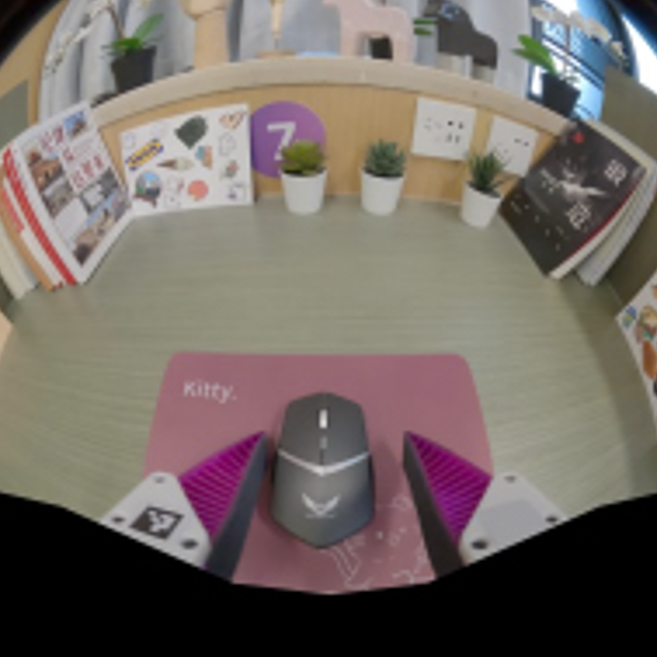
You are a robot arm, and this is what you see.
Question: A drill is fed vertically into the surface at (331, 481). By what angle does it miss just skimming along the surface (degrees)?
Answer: 83 deg

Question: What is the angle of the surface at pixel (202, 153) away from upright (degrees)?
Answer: 10 deg

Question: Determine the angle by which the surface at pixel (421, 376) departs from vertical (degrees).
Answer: 88 deg

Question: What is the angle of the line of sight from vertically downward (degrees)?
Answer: 37 deg

